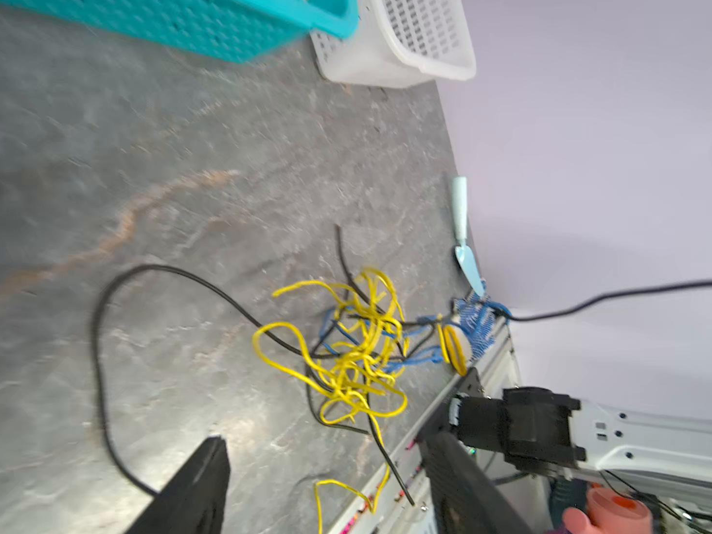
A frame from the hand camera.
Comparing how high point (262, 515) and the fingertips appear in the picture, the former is lower.
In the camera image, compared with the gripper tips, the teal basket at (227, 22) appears higher.
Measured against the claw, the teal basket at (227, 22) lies left.
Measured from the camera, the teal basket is 8.6 in away.
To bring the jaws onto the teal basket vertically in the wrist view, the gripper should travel 5.0 in up.
